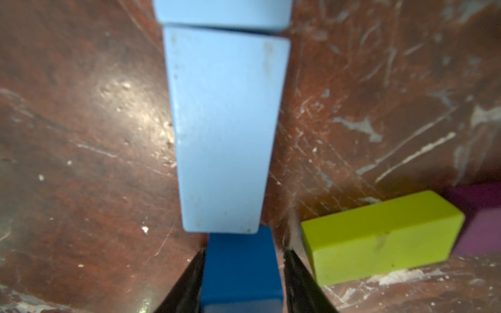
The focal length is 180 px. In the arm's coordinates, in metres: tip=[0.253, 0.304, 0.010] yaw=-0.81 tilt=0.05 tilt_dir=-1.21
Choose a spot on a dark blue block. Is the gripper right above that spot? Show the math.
Dark blue block: pixel (240, 270)
Spot straight below the gripper: (247, 252)
Offset right in the image ≈ -0.004 m
Offset up in the image ≈ 0.020 m, ignoring height (the point only appears below the landing spot because of the viewpoint)
Image right, in the arm's axes = (cos(yaw), sin(yaw)) = (cos(-0.81), sin(-0.81)) = (0.689, -0.724)
Image up, in the arm's axes = (-sin(yaw), cos(yaw)) = (0.724, 0.689)
Move = offset right × image right + offset up × image up = -0.004 × (0.689, -0.724) + 0.020 × (0.724, 0.689) = (0.012, 0.017) m
Target = tip + move = (0.253, 0.304) + (0.012, 0.017) = (0.265, 0.321) m
Length of the move = √(0.012² + 0.017²) = 0.021 m
Lined up (within 0.02 m)? 0.021 ≥ 0.02, so no
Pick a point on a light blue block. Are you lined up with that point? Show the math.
Light blue block: pixel (222, 130)
Spot straight below the gripper: (247, 252)
Offset right in the image ≈ -0.009 m
Offset up in the image ≈ 0.072 m
Image right, in the arm's axes = (cos(yaw), sin(yaw)) = (cos(-0.81), sin(-0.81)) = (0.689, -0.724)
Image up, in the arm's axes = (-sin(yaw), cos(yaw)) = (0.724, 0.689)
Move = offset right × image right + offset up × image up = -0.009 × (0.689, -0.724) + 0.072 × (0.724, 0.689) = (0.046, 0.056) m
Target = tip + move = (0.253, 0.304) + (0.046, 0.056) = (0.299, 0.360) m
Length of the move = √(0.046² + 0.056²) = 0.072 m
Lined up (within 0.02 m)? 0.072 ≥ 0.02, so no
